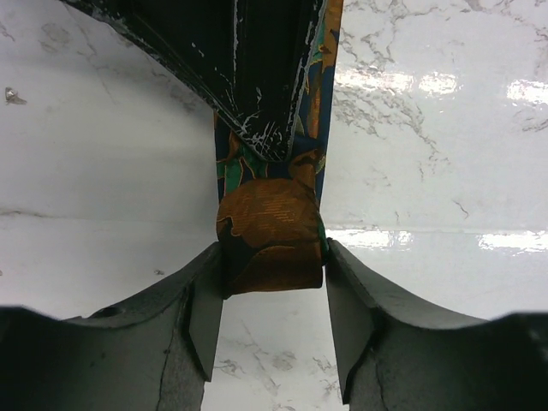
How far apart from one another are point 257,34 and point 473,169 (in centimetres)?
13.4

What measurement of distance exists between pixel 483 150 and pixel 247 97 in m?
0.128

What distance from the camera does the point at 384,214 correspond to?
17.6 cm

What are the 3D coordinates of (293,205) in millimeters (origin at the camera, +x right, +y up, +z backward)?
(5, 0, -127)

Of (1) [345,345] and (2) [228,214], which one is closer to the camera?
(1) [345,345]

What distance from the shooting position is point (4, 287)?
0.547 feet

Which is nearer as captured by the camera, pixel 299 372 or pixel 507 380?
pixel 507 380

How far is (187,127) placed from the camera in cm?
15.8

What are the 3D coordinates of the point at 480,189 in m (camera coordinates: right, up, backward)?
(0.107, 0.009, -0.178)

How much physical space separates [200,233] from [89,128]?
7.1 centimetres

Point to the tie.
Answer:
[270, 232]

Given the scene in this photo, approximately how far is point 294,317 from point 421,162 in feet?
0.348

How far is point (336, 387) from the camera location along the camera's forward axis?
0.196 meters

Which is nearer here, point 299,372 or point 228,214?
point 228,214

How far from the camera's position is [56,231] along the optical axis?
0.535ft

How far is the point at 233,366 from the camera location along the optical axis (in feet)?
0.613

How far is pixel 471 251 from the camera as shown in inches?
7.28

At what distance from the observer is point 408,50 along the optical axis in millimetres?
160
